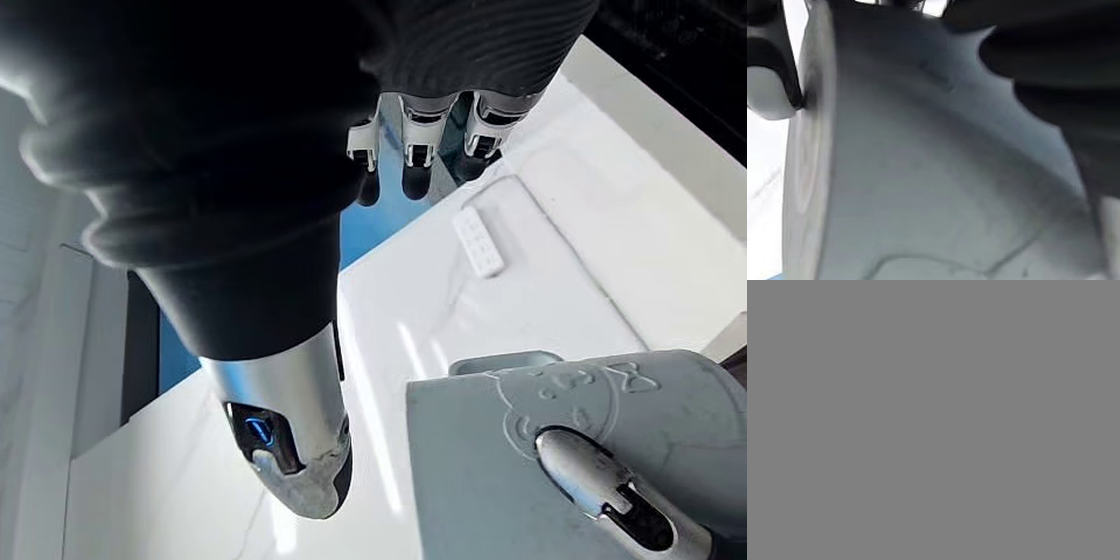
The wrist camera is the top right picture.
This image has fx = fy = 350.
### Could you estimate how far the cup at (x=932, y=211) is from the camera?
8.2 cm

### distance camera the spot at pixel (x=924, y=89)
8.2 cm

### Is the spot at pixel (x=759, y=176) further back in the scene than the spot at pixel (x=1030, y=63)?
yes

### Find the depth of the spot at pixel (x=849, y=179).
7.4 cm

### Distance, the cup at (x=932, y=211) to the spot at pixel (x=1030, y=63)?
3.9 cm

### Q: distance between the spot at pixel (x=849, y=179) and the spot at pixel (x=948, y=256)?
3.2 cm

